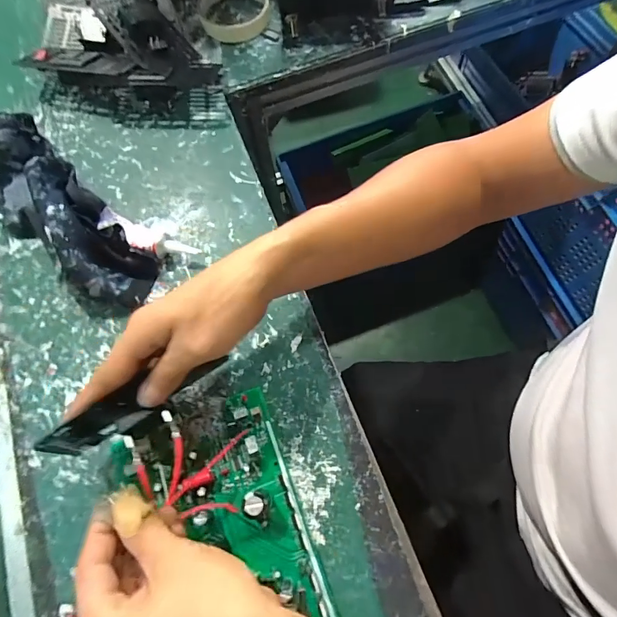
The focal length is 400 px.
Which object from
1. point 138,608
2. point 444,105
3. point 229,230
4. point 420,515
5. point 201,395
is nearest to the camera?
point 138,608

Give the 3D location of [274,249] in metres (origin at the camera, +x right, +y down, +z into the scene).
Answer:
(-0.023, -0.041, 0.269)

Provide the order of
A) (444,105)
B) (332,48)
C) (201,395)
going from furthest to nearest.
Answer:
(444,105) > (332,48) > (201,395)

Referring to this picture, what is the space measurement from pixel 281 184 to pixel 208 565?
3.218ft

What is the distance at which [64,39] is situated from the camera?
1.528 feet

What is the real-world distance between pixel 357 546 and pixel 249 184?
34.1 centimetres

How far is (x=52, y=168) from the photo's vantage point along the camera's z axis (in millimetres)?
361

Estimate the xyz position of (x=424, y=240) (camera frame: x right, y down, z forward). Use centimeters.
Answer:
(10.3, -6.1, 34.6)

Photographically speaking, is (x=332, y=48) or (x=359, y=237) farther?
(x=332, y=48)

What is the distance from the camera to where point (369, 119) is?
1206 mm

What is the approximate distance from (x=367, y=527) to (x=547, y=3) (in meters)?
0.658

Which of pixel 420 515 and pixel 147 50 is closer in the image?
pixel 147 50

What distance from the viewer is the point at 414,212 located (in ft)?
1.050

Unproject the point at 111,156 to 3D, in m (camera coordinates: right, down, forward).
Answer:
(-0.211, -0.164, 0.421)

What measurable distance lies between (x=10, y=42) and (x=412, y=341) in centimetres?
97.2

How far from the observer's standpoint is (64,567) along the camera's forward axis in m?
0.305

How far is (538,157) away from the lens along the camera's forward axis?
30.5 cm

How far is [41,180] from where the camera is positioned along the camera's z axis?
34.7 cm

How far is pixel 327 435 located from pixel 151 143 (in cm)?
35.4

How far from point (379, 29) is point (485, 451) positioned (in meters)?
0.515

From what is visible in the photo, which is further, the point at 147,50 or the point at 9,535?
the point at 147,50

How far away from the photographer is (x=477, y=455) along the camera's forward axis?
0.464m

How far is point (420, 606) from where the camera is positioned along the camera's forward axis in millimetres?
297
